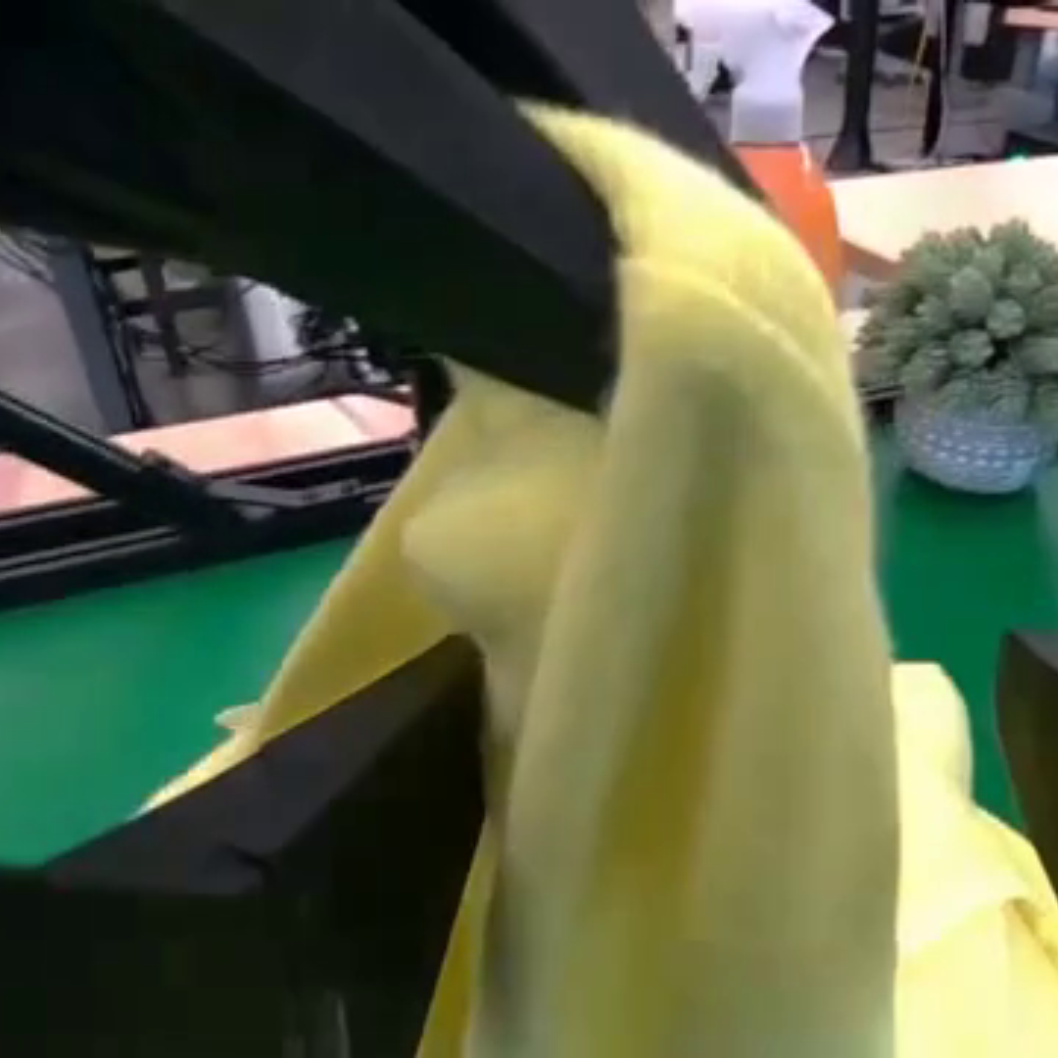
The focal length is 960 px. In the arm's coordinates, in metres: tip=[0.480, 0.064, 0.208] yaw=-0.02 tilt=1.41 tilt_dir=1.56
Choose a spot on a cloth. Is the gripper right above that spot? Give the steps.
Cloth: pixel (706, 915)
Spot straight below the gripper: below the image
Gap right in the image ≈ -0.006 m
Gap up in the image ≈ -0.033 m (measured in the arm's xy plane; from this camera angle, the point appears above the landing spot)
Image right, in the arm's axes = (cos(yaw), sin(yaw)) = (cos(-0.02), sin(-0.02)) = (1.000, -0.020)
Image up, in the arm's axes = (-sin(yaw), cos(yaw)) = (0.020, 1.000)
Move = gap right × image right + gap up × image up = -0.006 × (1.000, -0.020) + (-0.033) × (0.020, 1.000) = (-0.007, -0.033) m
Target = tip + move = (0.480, 0.064) + (-0.007, -0.033) = (0.473, 0.031) m
Distance to move = √((-0.007)² + (-0.033)²) = 0.034 m
Lined up (within 0.02 m)? 0.034 ≥ 0.02, so no
